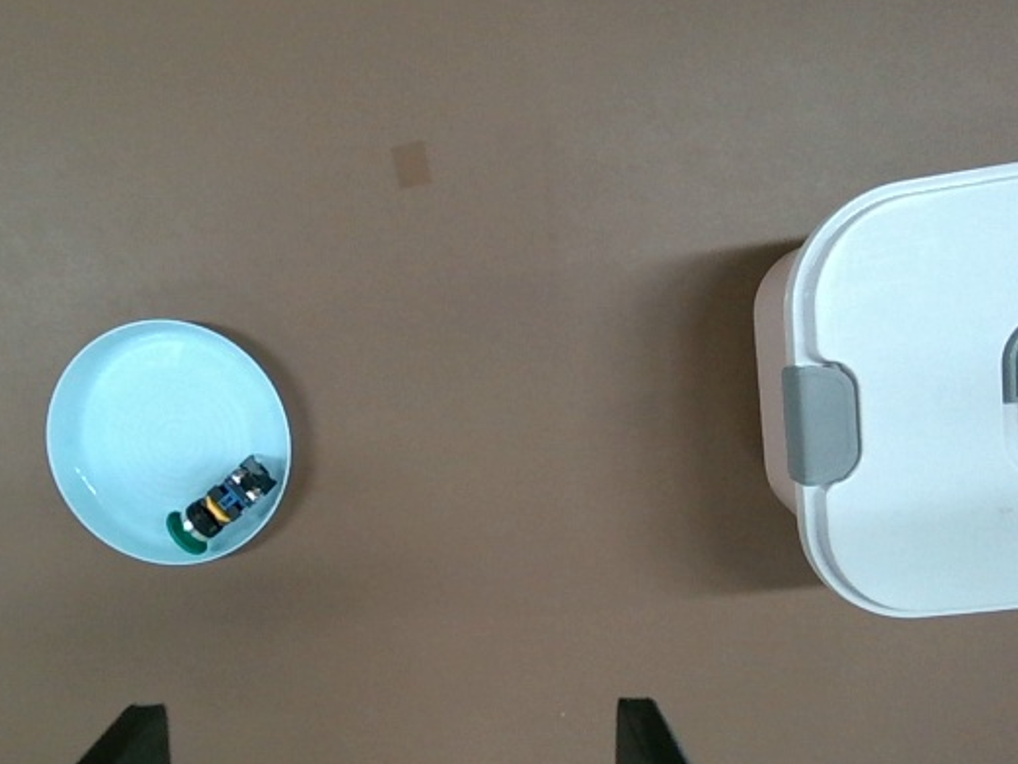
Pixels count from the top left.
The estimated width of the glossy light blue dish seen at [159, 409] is 0.185 m.
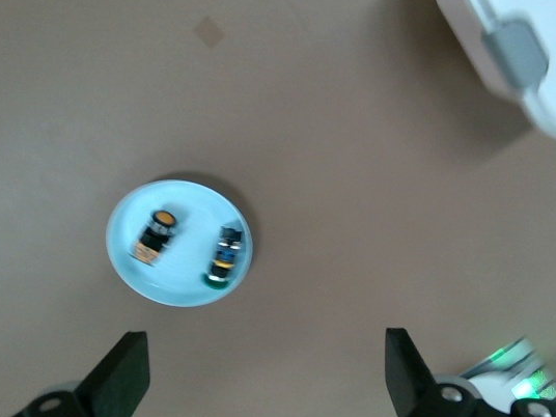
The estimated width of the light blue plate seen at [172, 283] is 0.189 m.
